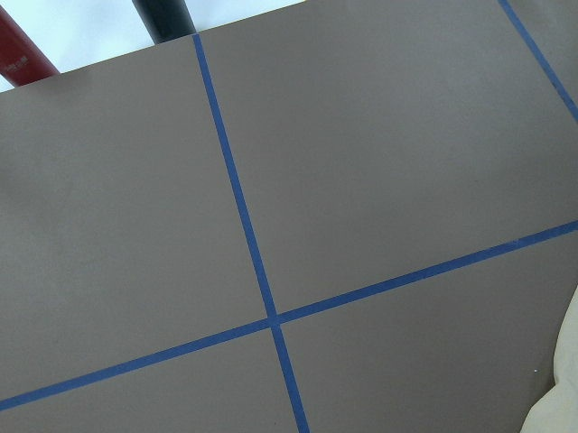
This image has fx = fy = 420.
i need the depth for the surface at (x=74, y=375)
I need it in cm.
roughly 43.1 centimetres

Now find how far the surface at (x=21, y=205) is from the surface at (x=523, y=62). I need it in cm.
roughly 63.4 centimetres

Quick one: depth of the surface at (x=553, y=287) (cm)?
roughly 42.1 centimetres

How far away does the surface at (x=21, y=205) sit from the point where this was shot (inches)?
roughly 19.9 inches

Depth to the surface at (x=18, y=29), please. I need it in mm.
roughly 547 millimetres

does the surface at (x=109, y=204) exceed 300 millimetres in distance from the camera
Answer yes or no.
yes

